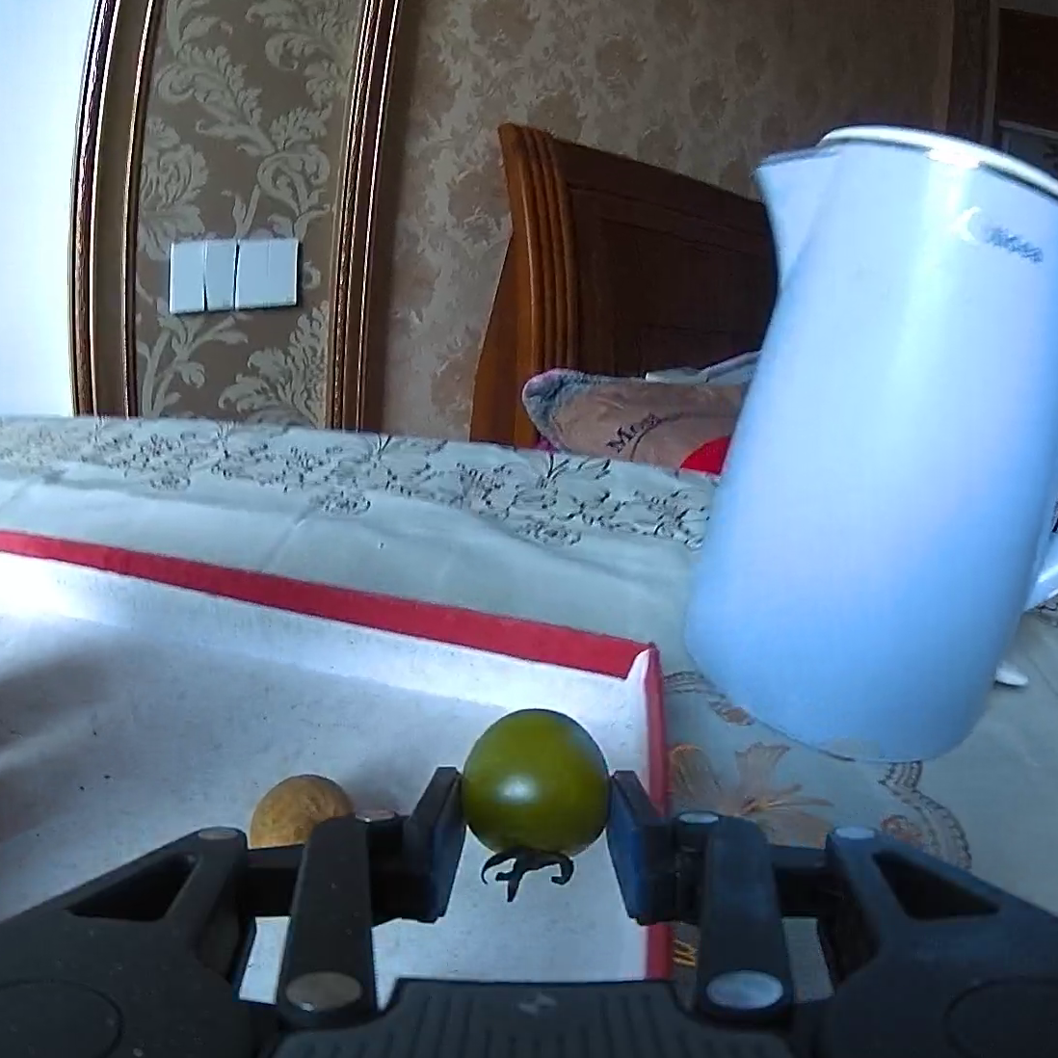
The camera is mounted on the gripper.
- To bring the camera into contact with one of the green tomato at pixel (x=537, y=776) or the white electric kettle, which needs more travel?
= the white electric kettle
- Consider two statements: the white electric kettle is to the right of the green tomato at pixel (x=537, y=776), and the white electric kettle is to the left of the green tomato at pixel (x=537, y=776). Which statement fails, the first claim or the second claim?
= the second claim
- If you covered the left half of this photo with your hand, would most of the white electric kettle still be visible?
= yes
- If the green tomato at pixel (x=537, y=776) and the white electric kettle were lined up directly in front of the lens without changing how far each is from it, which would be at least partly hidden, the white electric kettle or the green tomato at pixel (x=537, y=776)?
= the white electric kettle
